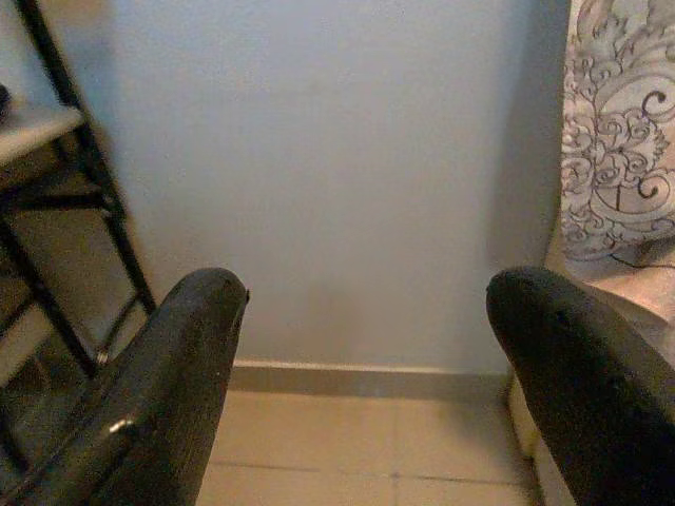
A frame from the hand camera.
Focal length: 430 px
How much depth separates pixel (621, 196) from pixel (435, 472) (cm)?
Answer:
39.1 cm
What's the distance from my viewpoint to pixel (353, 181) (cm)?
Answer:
66.3 cm
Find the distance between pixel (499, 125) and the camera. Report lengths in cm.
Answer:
58.9 cm
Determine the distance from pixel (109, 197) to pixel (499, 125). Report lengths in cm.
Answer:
59.8 cm
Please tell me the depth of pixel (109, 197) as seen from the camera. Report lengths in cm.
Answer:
67.8 cm
